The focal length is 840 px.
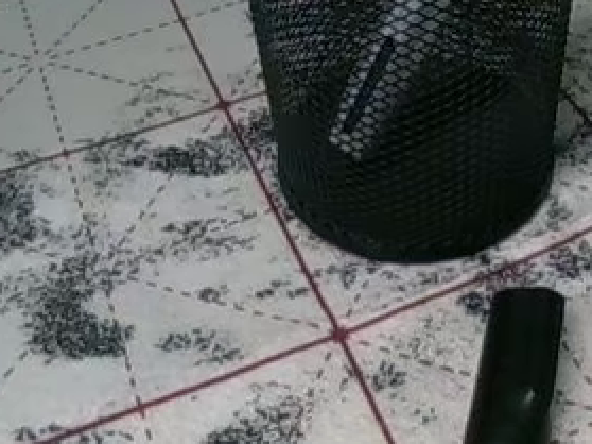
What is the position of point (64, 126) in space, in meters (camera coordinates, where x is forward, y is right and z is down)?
(0.280, -0.071, -0.030)

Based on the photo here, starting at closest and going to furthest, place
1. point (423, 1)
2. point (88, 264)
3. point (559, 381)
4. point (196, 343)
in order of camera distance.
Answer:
1. point (423, 1)
2. point (559, 381)
3. point (196, 343)
4. point (88, 264)

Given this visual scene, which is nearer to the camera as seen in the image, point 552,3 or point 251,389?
point 552,3

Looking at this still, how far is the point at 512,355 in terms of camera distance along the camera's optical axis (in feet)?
0.600

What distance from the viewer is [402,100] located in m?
0.185

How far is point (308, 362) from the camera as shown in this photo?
21.1 cm

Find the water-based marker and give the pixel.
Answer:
[501, 419]

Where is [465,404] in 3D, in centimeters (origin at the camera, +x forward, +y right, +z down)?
(19.7, 4.1, 4.4)

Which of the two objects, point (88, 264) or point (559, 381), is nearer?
point (559, 381)

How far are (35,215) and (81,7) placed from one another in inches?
4.03

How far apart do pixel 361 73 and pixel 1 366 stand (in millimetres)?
117

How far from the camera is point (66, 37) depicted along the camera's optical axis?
31.2 cm

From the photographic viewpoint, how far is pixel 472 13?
6.60 inches

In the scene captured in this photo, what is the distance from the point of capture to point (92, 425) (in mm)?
207

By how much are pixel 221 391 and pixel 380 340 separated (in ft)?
0.133

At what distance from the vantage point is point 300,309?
0.726 ft

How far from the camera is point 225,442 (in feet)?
0.656
